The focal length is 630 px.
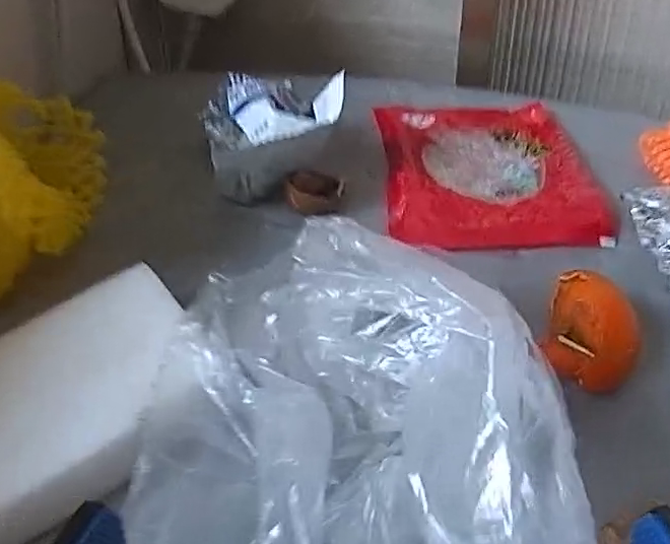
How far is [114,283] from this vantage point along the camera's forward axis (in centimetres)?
19.0

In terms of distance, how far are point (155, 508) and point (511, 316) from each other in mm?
85

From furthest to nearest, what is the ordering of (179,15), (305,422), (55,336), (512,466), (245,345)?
(179,15) → (55,336) → (245,345) → (305,422) → (512,466)

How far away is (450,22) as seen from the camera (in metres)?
0.405

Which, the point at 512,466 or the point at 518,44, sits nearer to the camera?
the point at 512,466

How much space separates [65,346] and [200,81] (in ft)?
0.765

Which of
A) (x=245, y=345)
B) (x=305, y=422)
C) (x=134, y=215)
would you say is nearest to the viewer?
(x=305, y=422)

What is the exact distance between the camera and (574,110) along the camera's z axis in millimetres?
328

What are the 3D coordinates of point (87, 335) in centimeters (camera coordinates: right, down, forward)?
(-7.2, 1.7, 17.3)

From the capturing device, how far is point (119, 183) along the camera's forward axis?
276 millimetres

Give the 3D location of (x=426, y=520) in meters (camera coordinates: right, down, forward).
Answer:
(0.015, 0.040, 0.095)

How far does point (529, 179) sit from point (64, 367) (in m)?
0.195

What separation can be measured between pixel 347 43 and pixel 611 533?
375 millimetres

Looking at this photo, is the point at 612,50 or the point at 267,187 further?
the point at 612,50

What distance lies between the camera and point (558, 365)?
0.178m

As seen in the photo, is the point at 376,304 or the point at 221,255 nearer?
the point at 376,304

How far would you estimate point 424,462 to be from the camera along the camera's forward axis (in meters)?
0.102

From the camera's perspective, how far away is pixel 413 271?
5.15 inches

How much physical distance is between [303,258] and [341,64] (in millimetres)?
324

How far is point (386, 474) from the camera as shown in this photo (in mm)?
104

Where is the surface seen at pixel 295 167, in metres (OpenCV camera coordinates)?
(-0.016, -0.042, 0.249)

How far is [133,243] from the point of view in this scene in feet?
0.790

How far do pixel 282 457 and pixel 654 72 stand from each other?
15.43 inches
